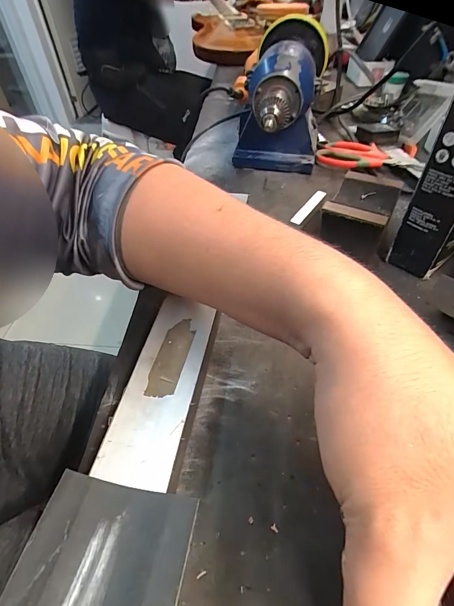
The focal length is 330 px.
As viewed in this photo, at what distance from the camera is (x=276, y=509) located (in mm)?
208

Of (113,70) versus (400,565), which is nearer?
(400,565)

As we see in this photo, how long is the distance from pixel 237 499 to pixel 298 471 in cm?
4.5

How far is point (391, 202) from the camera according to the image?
36.3 centimetres

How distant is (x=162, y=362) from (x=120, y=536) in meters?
0.111

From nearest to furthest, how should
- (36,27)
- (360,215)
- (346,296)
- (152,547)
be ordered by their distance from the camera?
1. (346,296)
2. (152,547)
3. (360,215)
4. (36,27)

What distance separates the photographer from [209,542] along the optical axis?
0.197 metres

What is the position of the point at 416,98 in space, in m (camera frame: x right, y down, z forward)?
(0.340, -0.366, 0.588)

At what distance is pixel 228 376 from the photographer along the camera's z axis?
273 mm

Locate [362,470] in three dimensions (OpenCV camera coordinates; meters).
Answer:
(0.046, 0.057, 0.110)

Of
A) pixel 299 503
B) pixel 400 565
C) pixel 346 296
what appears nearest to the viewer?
pixel 400 565

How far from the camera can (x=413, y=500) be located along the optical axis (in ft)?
0.334

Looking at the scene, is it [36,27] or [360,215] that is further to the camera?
[36,27]

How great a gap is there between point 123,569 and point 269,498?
0.092 m

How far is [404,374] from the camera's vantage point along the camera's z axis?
0.380ft

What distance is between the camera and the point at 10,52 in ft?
6.845

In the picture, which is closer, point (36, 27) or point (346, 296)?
point (346, 296)

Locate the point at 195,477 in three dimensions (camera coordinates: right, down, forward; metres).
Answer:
(-0.021, 0.118, 0.223)

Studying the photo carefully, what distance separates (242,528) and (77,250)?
232 mm

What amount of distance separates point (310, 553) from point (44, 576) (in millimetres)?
142

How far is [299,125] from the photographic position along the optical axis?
48.3 cm

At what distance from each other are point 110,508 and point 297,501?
11.5cm

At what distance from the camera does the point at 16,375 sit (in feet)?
1.447
